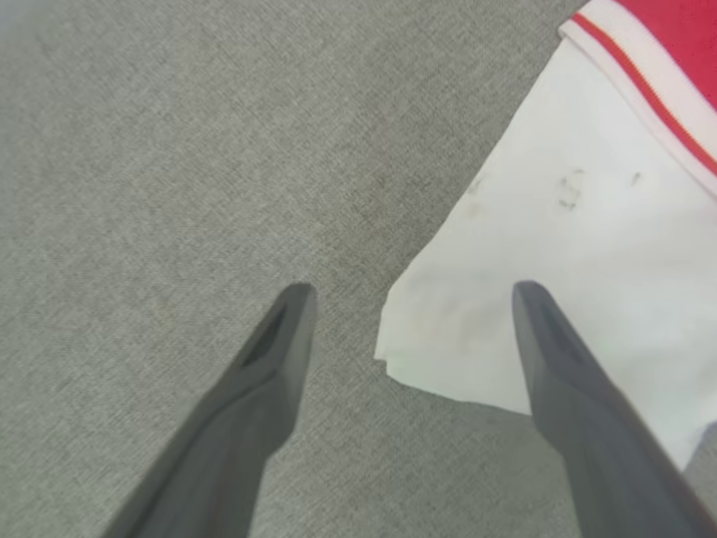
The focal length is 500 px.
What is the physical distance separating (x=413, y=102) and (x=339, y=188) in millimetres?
41

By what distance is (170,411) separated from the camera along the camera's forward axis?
0.181 metres

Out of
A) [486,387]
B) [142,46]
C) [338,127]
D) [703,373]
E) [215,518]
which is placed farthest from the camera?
[142,46]

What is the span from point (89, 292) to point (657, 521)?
0.195 meters

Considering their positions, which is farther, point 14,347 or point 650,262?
point 14,347

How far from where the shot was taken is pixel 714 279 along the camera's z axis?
124 millimetres

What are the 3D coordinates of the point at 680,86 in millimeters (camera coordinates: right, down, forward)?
(103, -59, 144)

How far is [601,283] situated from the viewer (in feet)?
0.461

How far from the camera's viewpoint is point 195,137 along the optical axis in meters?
0.194

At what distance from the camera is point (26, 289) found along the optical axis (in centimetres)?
20.3

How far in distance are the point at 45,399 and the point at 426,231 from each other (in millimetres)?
150

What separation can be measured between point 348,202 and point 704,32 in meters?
0.131

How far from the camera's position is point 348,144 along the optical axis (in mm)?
178

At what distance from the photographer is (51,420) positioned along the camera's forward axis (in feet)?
0.632

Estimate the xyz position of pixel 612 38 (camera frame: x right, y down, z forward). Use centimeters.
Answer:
(8.5, -7.8, 15.4)

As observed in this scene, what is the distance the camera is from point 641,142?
15.0 centimetres

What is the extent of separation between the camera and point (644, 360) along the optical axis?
0.128 meters

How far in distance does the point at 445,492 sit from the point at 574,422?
0.101m

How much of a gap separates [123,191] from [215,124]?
0.141 feet

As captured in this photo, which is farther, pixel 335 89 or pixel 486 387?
pixel 335 89

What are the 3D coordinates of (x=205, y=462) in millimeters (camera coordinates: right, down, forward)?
(-20, 26, 70)

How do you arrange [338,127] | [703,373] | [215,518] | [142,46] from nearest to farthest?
[215,518] < [703,373] < [338,127] < [142,46]
